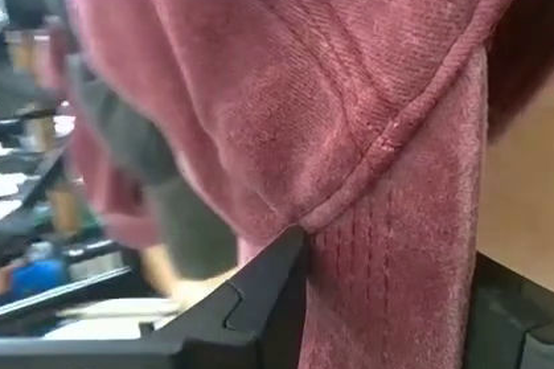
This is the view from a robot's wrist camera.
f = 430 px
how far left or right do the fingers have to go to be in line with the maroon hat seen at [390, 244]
0.002 m to the right
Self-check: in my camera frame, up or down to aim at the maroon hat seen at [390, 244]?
Up
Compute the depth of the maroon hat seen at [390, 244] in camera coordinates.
0.086 m
